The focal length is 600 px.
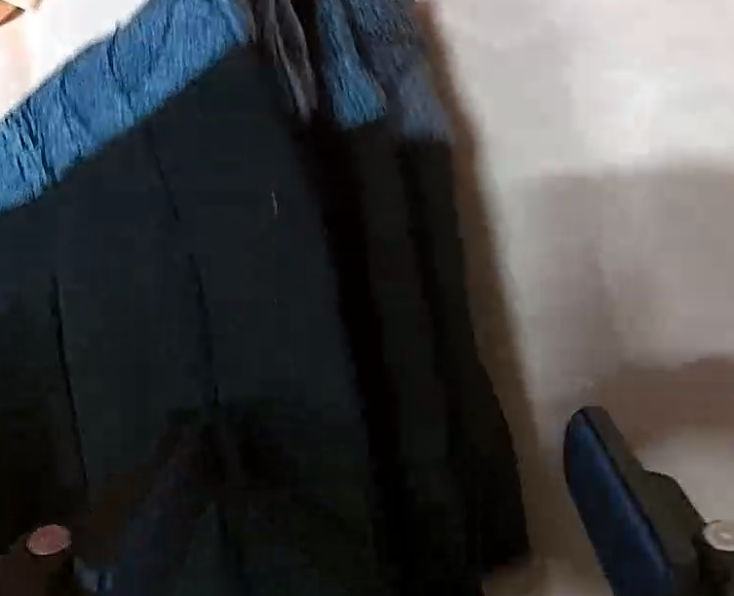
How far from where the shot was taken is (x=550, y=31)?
0.480 ft

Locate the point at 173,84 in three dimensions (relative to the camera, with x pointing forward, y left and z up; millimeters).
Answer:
(127, 45, 48)

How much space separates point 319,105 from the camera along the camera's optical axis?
0.431 feet

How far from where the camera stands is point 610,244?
14.1 cm

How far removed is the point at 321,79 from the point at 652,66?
0.274 ft

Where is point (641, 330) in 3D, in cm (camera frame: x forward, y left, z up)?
(13.8, -6.8, -0.9)

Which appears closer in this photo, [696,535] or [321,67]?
[696,535]

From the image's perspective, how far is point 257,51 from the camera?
0.379ft

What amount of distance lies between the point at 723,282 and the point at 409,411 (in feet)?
0.27

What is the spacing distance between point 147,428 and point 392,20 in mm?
128

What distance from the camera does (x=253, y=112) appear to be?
0.387 feet

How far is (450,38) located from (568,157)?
0.05 metres

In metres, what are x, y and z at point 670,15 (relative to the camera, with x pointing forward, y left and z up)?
(0.128, -0.078, 0.072)

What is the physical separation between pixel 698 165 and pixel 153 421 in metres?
0.15

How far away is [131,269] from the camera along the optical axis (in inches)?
5.80

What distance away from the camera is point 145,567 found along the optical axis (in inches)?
3.14

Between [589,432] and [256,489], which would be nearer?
[589,432]

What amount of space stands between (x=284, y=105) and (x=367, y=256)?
0.04 m

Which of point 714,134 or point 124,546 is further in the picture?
point 714,134

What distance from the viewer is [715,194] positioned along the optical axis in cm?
12.6

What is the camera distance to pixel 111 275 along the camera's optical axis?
0.15 metres
